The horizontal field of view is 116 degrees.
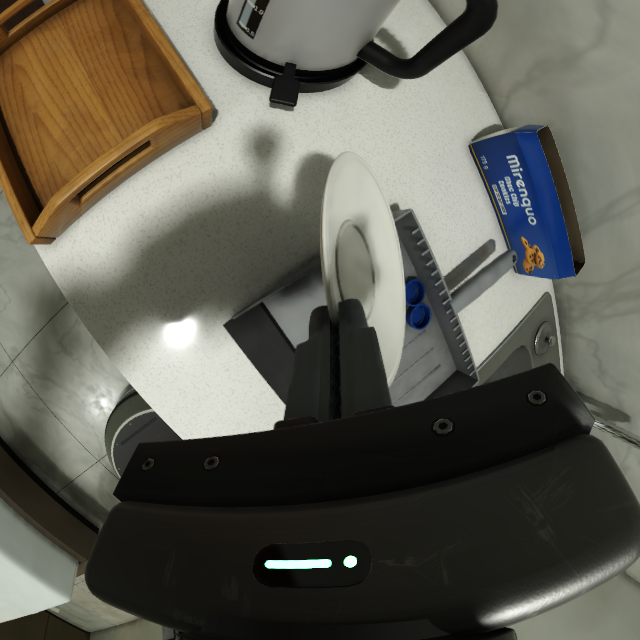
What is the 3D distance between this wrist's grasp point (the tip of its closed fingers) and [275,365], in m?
0.19

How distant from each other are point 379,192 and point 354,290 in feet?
0.27

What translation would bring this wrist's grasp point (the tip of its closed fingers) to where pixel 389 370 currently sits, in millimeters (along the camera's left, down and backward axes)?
(-37, 34, -54)

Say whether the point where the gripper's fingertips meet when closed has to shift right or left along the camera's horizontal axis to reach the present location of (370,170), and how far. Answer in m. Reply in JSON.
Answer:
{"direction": "right", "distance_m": 0.025}

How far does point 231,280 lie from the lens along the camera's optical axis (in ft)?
0.97

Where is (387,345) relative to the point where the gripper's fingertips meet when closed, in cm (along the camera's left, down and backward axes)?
(-3.8, 1.8, -6.7)

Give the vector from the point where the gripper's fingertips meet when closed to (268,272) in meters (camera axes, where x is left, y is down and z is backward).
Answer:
(0.061, -0.047, -0.154)

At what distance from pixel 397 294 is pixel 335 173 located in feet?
0.42

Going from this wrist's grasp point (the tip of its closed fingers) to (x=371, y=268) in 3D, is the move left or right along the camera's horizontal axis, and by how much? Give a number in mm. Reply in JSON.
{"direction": "right", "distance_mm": 27}

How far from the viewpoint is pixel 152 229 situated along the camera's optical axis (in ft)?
0.85

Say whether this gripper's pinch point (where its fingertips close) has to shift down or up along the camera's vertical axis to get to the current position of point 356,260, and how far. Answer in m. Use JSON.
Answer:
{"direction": "up", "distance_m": 0.038}

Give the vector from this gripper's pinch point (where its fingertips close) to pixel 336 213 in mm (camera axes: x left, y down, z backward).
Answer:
(1, -56, -8)

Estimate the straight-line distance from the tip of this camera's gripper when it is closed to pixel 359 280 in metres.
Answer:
0.06

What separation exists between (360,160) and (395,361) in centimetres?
13.8

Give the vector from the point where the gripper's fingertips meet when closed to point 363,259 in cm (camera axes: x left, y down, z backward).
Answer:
(-2.0, -4.1, -5.7)

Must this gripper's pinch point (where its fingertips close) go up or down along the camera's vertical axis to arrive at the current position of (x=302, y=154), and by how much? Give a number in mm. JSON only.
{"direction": "up", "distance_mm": 169}

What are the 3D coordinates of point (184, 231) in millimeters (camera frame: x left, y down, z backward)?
(128, -83, -270)

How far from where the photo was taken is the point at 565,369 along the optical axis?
1.811 feet

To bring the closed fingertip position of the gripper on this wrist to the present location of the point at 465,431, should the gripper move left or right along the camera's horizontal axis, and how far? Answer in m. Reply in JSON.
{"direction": "right", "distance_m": 0.018}

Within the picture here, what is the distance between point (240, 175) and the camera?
27.6 centimetres
